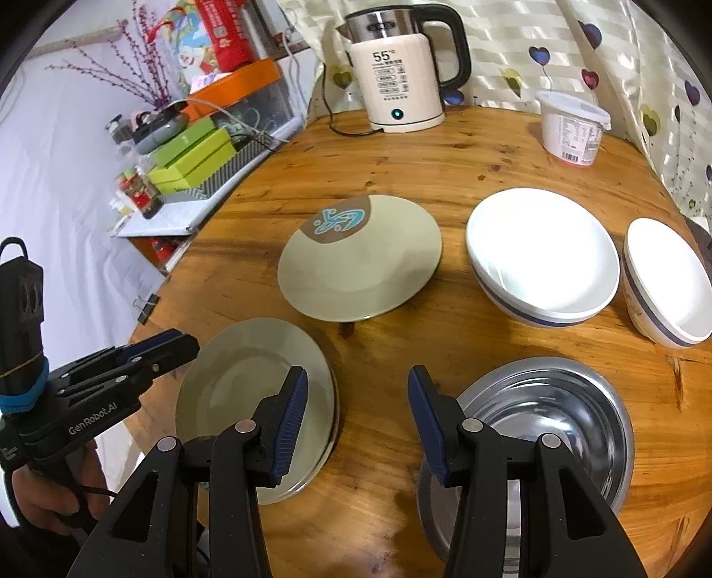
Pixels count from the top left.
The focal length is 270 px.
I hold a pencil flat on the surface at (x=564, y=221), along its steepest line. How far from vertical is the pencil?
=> 46°
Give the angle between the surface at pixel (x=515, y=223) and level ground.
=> 35°
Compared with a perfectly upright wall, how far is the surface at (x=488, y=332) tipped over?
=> 90°
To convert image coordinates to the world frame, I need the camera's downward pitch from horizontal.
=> 50°
